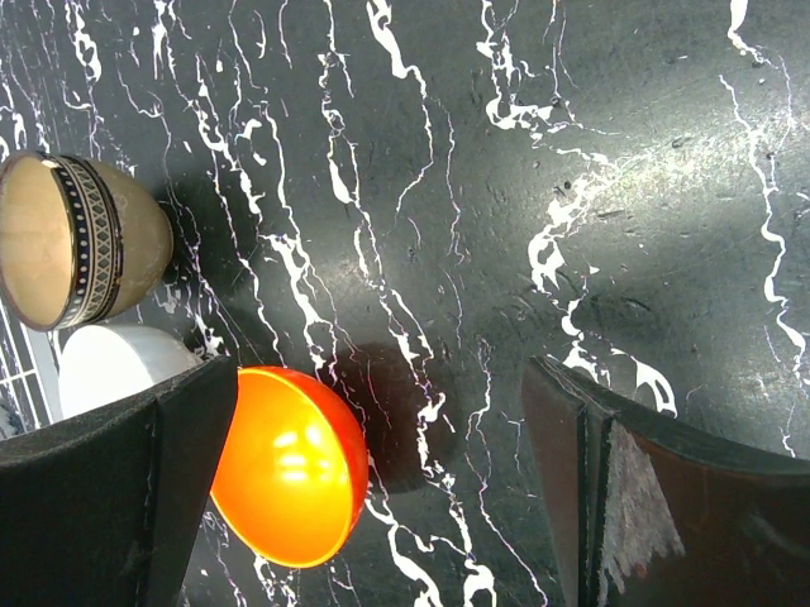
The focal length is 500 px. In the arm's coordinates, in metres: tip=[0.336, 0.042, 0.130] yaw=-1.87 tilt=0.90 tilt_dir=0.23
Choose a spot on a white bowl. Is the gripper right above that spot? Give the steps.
White bowl: pixel (117, 361)
Where the gripper would land: (507, 314)
Error right in the picture ≈ -0.227 m
Error up in the picture ≈ -0.040 m
Picture right, in the arm's axes = (cos(yaw), sin(yaw)) = (cos(-1.87), sin(-1.87)) = (-0.295, -0.956)
Picture up, in the arm's axes = (-sin(yaw), cos(yaw)) = (0.956, -0.295)
Move = error right × picture right + error up × picture up = -0.227 × (-0.295, -0.956) + (-0.040) × (0.956, -0.295) = (0.029, 0.229) m
New position = tip + move = (0.336, 0.042) + (0.029, 0.229) = (0.365, 0.271) m
Length of the move = √(0.029² + 0.229²) = 0.231 m
Lined up (within 0.02 m)? 0.231 ≥ 0.02, so no
